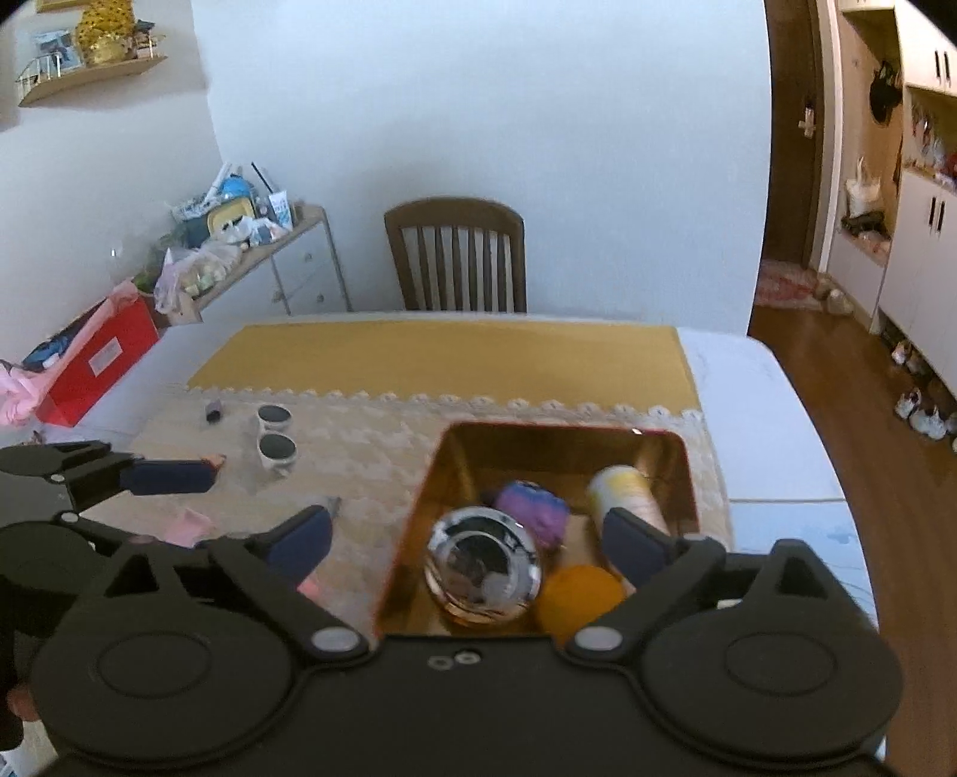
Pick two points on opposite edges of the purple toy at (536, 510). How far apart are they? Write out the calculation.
Actual span: about 4.9 cm
Edges: (507, 485), (564, 534)
Span in the image = sqrt((564 - 507)^2 + (534 - 485)^2) = 75 px
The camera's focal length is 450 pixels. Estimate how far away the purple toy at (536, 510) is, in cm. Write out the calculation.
Depth = focal length * actual span / span in the image = 450 * 4.9 / 75 = 29.4 cm
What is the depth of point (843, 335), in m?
1.701
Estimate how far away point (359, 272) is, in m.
1.315
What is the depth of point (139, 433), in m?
0.490
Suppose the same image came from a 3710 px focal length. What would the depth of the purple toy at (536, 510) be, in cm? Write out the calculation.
Depth = focal length * actual span / span in the image = 3710 * 4.9 / 75 = 242.4 cm
